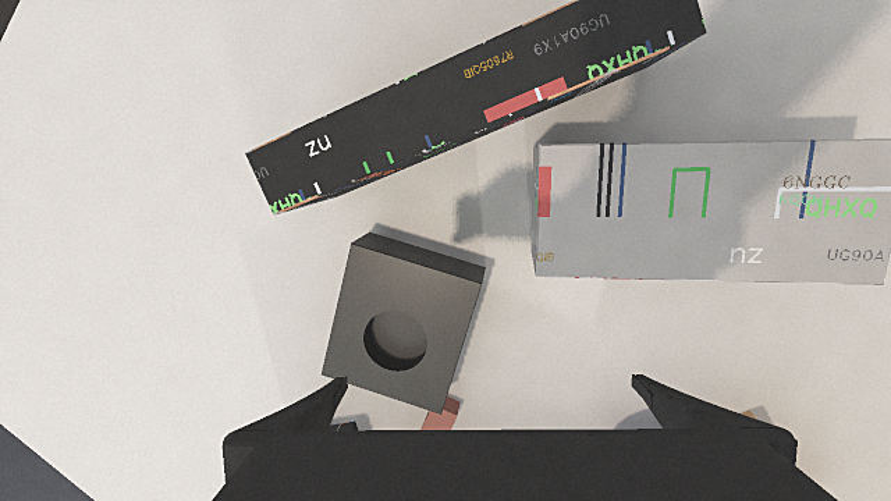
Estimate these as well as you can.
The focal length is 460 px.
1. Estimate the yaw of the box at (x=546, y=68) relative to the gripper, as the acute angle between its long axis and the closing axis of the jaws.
~21°
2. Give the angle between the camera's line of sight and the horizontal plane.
~75°
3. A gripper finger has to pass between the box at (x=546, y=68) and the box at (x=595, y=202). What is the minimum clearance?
~15 millimeters
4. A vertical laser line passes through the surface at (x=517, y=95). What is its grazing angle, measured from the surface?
~90°
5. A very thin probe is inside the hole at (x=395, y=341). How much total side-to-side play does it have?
~37 millimeters
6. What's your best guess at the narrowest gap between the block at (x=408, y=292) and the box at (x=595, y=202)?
~29 millimeters
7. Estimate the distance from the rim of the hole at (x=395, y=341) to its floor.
~13 millimeters
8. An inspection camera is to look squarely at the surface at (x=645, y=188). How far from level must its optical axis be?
~90°
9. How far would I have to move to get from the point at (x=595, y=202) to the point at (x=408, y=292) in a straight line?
~109 millimeters
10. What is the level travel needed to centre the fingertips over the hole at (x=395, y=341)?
~64 millimeters
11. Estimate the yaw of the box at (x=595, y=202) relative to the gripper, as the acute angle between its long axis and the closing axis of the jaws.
~0°
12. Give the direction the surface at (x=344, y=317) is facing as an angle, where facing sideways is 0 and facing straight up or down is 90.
~90°
